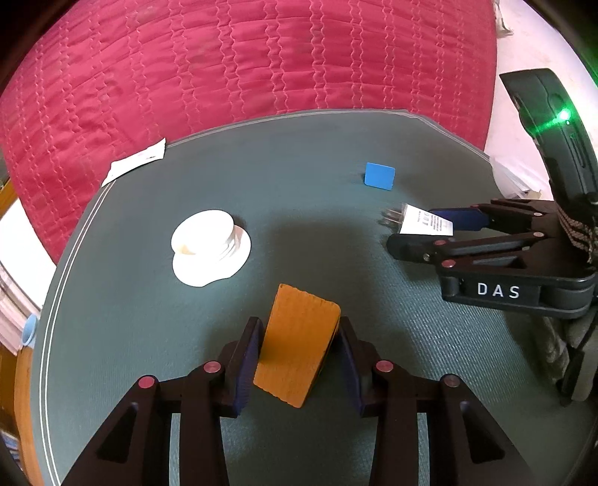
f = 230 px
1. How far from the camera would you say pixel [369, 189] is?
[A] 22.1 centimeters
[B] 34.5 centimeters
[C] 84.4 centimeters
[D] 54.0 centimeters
[A]
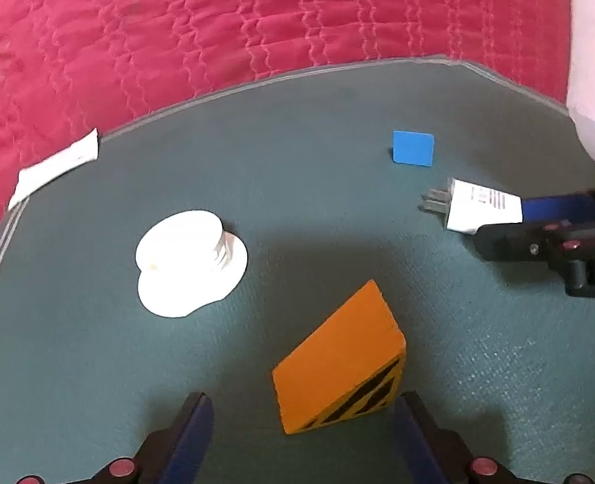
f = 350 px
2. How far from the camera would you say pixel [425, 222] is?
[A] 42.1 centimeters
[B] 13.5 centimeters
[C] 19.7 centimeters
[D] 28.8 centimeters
[C]
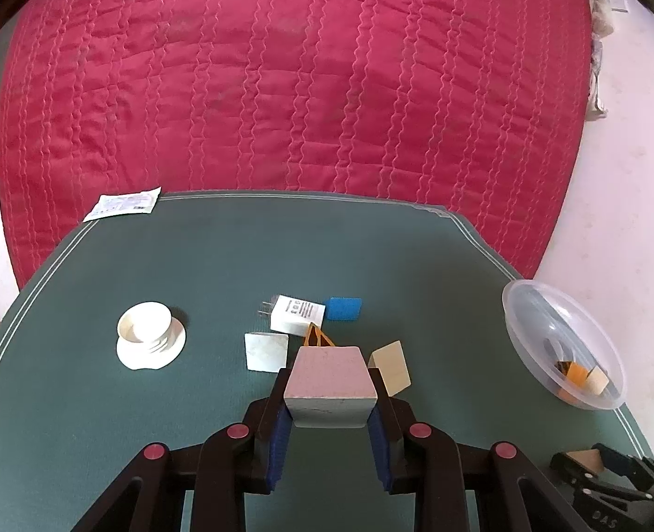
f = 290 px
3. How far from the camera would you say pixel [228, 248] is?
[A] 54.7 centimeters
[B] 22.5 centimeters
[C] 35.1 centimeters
[C]
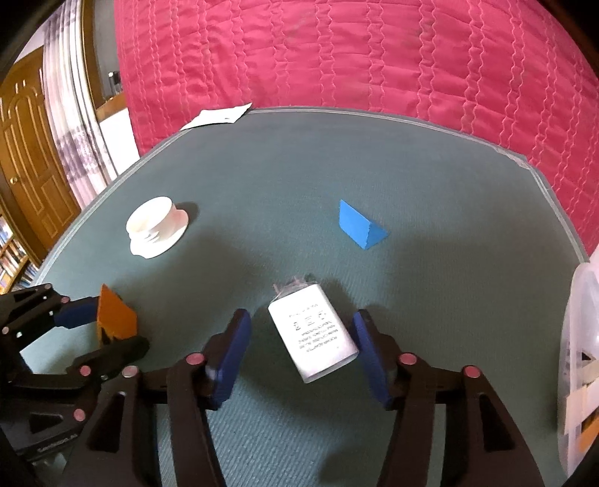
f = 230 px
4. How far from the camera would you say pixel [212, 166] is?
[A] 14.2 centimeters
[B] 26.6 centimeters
[B]
